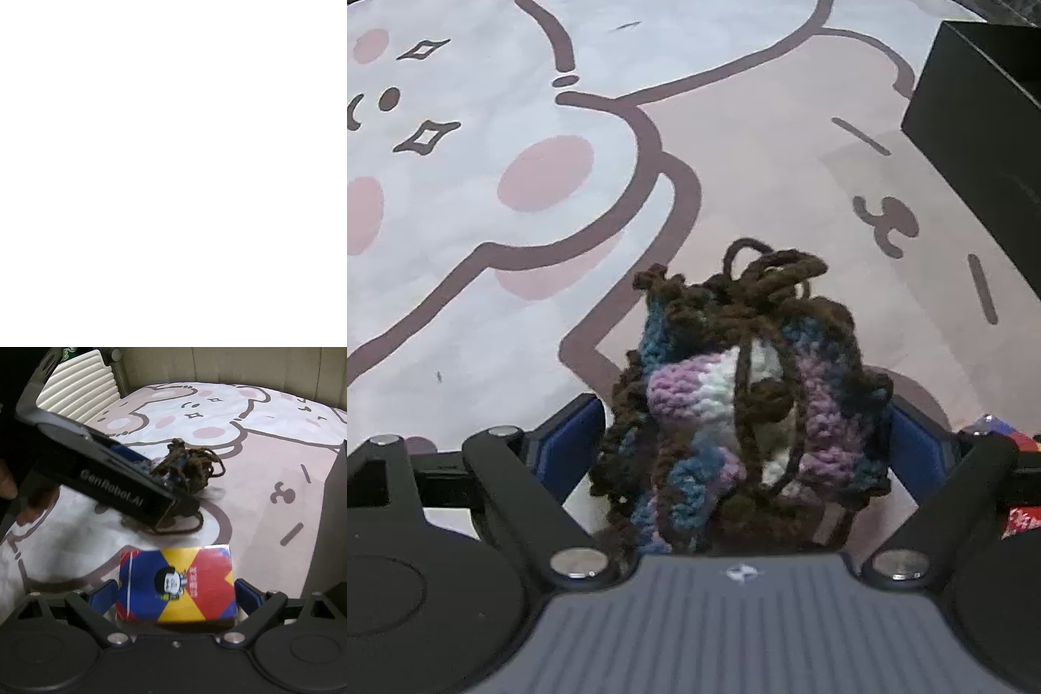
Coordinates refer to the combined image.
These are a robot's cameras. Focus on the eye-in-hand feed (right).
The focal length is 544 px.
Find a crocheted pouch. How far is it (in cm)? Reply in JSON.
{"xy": [750, 403], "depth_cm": 12.6}
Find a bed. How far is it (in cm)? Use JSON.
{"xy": [449, 154], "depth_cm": 23.6}
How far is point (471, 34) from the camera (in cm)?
30.0
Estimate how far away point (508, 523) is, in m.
0.07
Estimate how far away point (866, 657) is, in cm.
4.3
